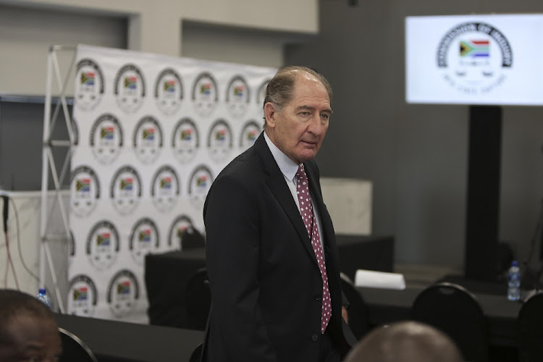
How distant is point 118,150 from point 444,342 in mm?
11574

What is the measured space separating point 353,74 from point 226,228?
18452 mm

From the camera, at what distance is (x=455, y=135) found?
21.0m

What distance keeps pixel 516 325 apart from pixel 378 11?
14464 millimetres

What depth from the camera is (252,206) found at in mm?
4362

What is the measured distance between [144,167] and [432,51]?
374cm

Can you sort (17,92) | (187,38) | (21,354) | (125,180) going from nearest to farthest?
(21,354)
(125,180)
(17,92)
(187,38)

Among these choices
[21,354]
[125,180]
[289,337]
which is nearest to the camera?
[21,354]

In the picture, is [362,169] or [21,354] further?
[362,169]

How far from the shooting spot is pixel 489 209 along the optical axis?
16475 mm

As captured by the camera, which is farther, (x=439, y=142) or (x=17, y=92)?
(x=439, y=142)

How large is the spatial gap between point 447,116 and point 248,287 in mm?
17026

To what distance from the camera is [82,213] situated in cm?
1302

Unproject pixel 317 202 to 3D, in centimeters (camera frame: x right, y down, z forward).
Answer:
(14, 7, 490)

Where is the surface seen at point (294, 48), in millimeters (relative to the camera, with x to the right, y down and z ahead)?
(340, -1978, 23803)

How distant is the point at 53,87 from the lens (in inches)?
665

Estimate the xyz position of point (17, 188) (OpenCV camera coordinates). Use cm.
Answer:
(-268, 8, 1685)

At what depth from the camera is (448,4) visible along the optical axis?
2095 cm

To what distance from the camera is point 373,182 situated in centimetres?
2218

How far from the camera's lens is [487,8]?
2042cm

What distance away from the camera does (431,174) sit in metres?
21.3

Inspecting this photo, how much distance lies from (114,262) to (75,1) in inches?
150

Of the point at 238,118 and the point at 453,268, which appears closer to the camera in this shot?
the point at 238,118
